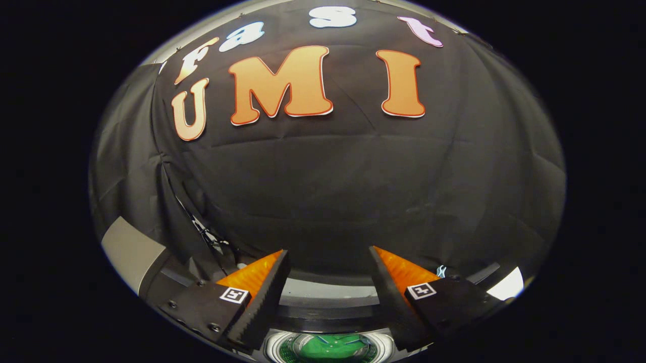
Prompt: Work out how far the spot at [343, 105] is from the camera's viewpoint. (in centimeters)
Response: That's 44.3cm.

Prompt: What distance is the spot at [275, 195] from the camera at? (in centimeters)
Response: Estimated at 64.4cm.

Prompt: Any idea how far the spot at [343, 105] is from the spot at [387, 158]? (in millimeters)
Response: roughly 245mm

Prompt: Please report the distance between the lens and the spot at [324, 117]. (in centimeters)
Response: Its depth is about 46.9cm.

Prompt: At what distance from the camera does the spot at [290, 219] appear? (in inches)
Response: Approximately 27.7in.

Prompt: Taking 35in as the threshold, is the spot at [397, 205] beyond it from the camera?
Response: nope

